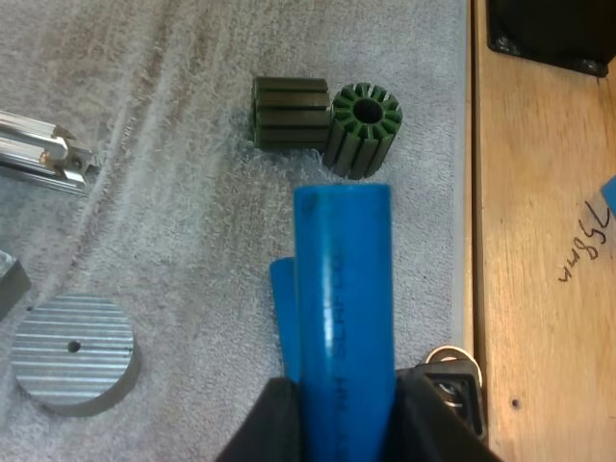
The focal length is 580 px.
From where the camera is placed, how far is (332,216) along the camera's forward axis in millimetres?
87

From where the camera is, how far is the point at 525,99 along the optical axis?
409 mm

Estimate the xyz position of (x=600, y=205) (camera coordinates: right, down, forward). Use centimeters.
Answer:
(18.0, -2.3, 38.1)

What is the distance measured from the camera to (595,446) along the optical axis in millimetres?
307

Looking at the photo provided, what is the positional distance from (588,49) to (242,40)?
24.8 centimetres

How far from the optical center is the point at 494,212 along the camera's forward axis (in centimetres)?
36.2

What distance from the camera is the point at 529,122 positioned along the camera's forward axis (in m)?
0.401

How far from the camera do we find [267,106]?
322mm

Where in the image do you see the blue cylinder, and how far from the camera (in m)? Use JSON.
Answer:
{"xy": [345, 279], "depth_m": 0.088}

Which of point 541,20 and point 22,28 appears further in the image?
point 541,20

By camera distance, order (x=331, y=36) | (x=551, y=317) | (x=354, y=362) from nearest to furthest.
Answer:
(x=354, y=362) → (x=551, y=317) → (x=331, y=36)

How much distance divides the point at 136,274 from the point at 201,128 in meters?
0.098

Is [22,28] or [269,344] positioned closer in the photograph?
[269,344]

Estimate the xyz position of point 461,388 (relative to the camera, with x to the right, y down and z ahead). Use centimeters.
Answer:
(7.0, 7.3, 29.3)

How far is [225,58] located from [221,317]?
0.171 metres

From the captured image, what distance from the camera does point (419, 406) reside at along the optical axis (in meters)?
0.083

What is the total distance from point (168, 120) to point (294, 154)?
0.075 metres

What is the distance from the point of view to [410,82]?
394 millimetres
